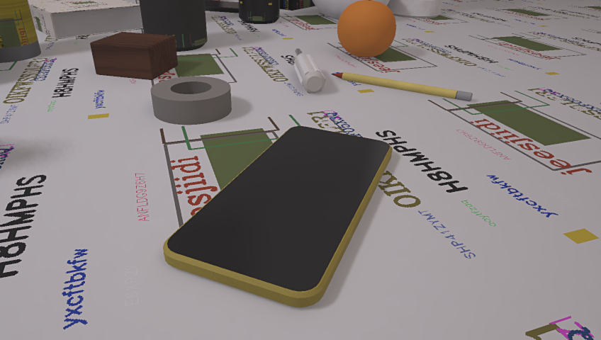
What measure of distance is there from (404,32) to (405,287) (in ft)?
1.832

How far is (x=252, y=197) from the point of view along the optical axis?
0.734 ft

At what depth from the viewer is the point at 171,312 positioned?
0.166m

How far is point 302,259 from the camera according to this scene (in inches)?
7.17

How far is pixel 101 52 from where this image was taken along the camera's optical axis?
16.27 inches

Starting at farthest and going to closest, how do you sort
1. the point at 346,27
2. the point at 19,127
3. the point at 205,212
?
the point at 346,27 > the point at 19,127 > the point at 205,212

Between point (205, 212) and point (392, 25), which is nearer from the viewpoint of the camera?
point (205, 212)

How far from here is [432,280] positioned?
18.5 centimetres

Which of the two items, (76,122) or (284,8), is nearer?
(76,122)

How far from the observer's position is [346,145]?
0.924 ft

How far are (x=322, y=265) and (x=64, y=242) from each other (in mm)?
121

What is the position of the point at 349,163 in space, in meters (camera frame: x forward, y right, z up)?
(0.259, 0.029, 0.004)

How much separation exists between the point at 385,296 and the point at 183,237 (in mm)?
91

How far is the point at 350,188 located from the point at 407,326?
88mm

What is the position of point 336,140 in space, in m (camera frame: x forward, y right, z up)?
(0.288, 0.024, 0.020)

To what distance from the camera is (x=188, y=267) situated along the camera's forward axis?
0.595ft

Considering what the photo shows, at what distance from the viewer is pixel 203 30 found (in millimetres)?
524
